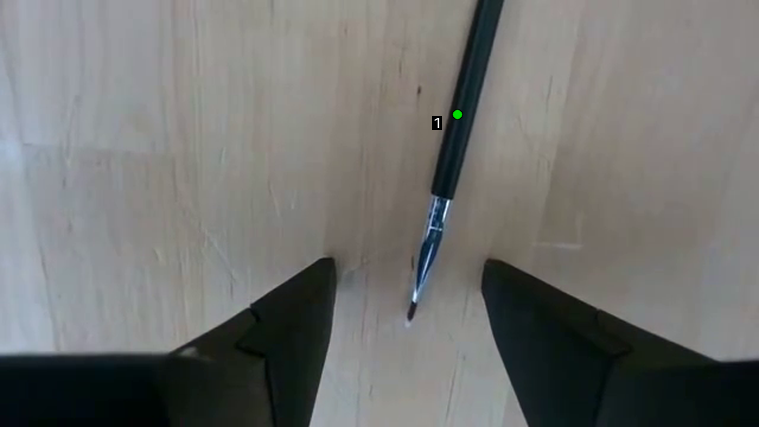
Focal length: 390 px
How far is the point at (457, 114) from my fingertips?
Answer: 4.8 centimetres.
